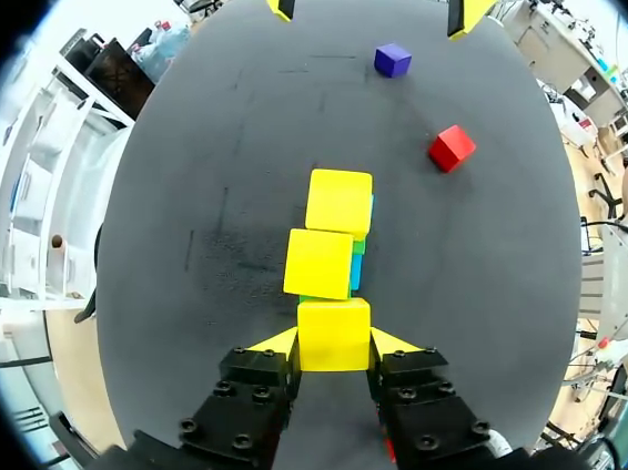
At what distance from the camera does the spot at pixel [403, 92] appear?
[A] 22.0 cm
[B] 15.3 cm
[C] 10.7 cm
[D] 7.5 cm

A

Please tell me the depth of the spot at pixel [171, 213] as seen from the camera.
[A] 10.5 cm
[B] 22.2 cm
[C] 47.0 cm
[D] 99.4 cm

B

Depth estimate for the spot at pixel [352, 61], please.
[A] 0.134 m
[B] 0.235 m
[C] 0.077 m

B

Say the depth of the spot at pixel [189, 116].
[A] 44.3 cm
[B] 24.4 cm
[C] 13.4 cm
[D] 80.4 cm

B

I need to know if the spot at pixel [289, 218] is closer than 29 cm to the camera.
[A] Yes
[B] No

A

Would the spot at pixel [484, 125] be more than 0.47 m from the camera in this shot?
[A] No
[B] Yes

A

